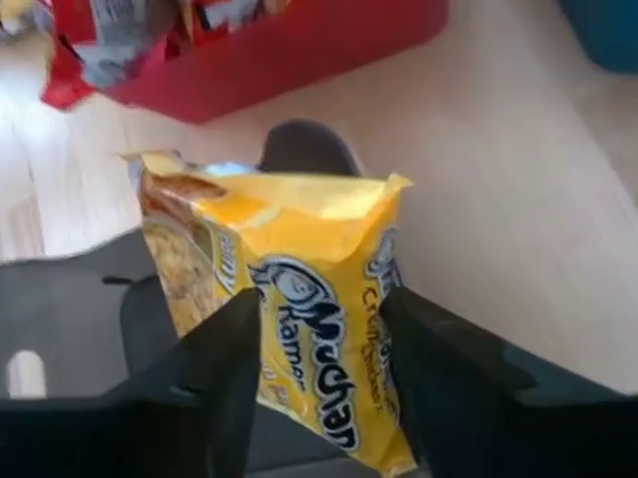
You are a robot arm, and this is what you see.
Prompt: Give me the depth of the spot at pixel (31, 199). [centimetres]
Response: 31.3 centimetres

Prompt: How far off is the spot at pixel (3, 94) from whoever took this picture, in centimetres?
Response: 34.6 centimetres

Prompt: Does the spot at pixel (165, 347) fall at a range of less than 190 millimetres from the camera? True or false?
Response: false

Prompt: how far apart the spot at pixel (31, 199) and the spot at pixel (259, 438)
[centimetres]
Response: 25.1 centimetres

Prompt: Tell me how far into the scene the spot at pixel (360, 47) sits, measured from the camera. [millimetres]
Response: 209 millimetres

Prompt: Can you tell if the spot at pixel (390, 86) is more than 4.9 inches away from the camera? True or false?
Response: true

